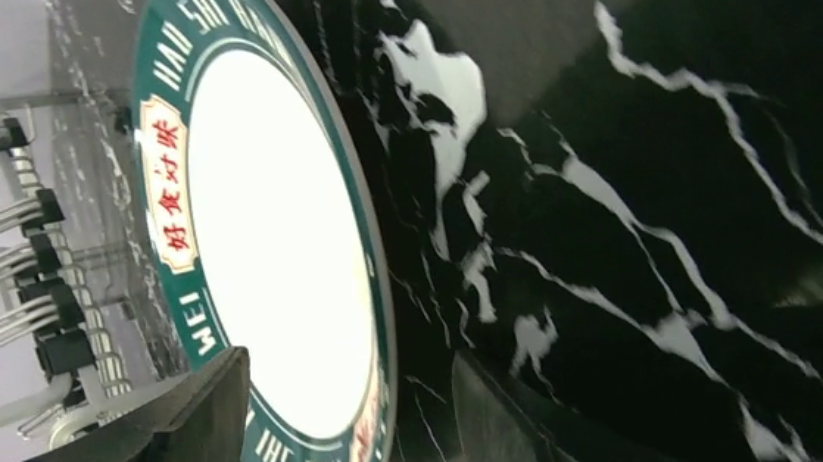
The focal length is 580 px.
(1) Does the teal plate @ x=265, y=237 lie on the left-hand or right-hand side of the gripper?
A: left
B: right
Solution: A
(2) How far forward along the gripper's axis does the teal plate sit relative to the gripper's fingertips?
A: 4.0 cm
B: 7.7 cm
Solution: B
